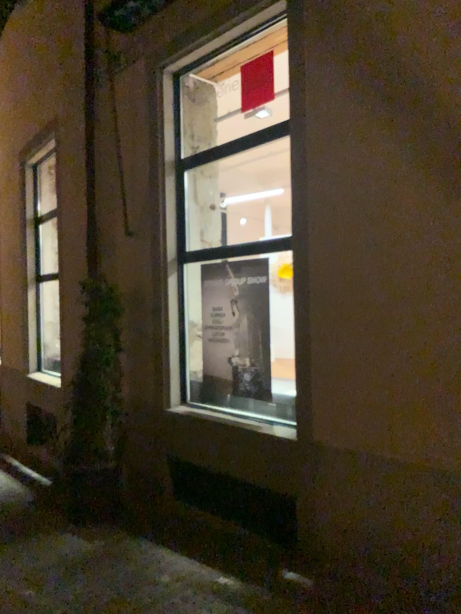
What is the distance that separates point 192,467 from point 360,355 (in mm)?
2052

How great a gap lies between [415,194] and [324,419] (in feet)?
4.90

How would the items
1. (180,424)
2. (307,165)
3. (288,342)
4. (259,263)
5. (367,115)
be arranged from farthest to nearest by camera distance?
(180,424) → (259,263) → (288,342) → (307,165) → (367,115)

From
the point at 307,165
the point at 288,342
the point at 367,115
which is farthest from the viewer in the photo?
the point at 288,342

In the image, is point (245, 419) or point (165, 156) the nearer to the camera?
point (245, 419)

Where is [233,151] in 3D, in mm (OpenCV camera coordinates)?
(28, -1227, 4238)

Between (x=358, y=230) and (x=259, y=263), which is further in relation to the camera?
(x=259, y=263)

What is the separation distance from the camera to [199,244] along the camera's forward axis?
4.75 m

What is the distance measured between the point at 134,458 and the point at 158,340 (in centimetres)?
110

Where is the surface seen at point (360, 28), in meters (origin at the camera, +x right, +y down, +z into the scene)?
(0.78, -1.63, 3.09)

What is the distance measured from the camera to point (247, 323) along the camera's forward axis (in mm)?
4172

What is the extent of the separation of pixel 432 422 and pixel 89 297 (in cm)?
313

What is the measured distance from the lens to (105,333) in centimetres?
461

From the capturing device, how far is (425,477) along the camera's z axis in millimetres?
2809

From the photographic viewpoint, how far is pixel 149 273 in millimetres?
4875

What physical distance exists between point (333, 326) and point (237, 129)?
6.51 ft

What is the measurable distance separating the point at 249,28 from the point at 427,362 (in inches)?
107

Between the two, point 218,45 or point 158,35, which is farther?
point 158,35

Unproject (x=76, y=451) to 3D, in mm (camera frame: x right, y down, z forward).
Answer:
(-1353, 1337, 4574)

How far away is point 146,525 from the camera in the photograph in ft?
13.9

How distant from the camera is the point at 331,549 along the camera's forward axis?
128 inches

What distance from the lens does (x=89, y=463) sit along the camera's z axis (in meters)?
4.58

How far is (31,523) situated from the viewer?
14.2 feet
